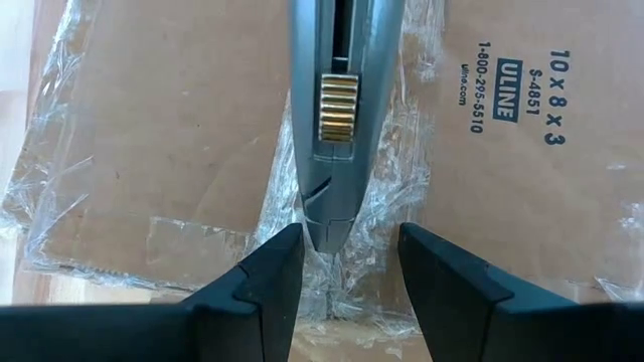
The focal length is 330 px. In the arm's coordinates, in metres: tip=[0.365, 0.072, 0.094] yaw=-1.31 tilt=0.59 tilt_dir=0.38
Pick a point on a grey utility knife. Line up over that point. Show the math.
Grey utility knife: pixel (332, 111)
Where the gripper would land: (354, 242)
Gap right in the picture ≈ -0.005 m
Gap up in the picture ≈ 0.027 m
Picture right, in the arm's axes = (cos(yaw), sin(yaw)) = (cos(-1.31), sin(-1.31)) = (0.258, -0.966)
Picture up, in the arm's axes = (-sin(yaw), cos(yaw)) = (0.966, 0.258)
Move = gap right * picture right + gap up * picture up = -0.005 * (0.258, -0.966) + 0.027 * (0.966, 0.258) = (0.025, 0.012) m
Goal = tip + move = (0.365, 0.072) + (0.025, 0.012) = (0.390, 0.084) m
Length of the move = sqrt(0.025^2 + 0.012^2) = 0.028 m
Lined up already (within 0.02 m)? 0.028 >= 0.02, so no
